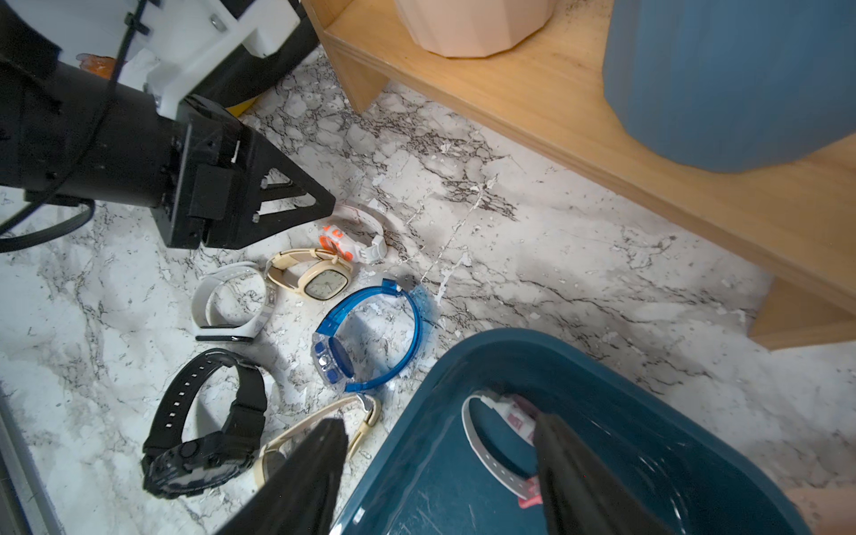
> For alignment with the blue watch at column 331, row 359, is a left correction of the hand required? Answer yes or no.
yes
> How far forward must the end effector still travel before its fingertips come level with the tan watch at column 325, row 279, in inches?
5.2 in
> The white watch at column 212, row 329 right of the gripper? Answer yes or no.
no
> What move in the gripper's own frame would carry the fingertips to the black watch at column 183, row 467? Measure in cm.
14.1 cm left, 8.4 cm down, 4.1 cm forward
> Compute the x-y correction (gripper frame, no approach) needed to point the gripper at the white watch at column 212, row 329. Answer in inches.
6.6 in left, 2.2 in down
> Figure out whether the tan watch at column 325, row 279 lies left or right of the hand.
left
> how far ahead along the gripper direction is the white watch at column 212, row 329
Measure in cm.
12.2 cm
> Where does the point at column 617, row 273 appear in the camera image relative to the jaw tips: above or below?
above
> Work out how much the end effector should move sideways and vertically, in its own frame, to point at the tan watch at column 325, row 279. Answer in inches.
3.1 in left, 0.8 in down
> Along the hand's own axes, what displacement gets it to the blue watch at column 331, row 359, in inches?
2.5 in left, 1.9 in down, 3.3 in forward
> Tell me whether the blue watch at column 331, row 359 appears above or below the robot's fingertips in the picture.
above
